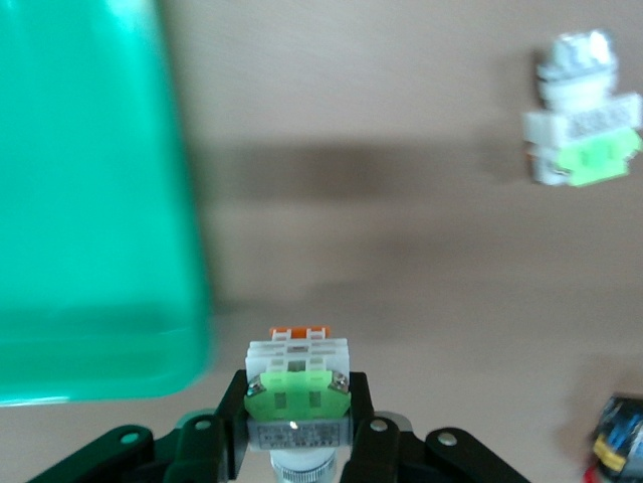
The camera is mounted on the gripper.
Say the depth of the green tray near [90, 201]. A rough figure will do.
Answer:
I'd say 21 centimeters.
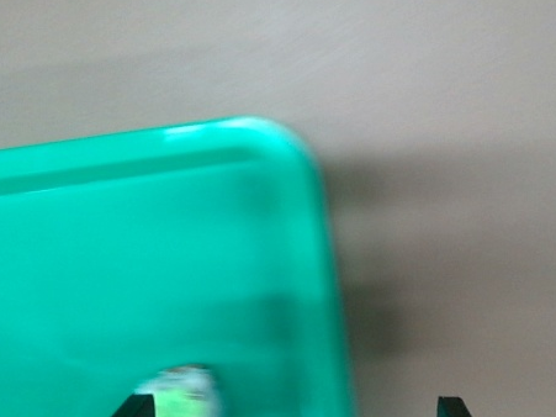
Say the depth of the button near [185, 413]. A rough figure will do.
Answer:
I'd say 28 centimeters.
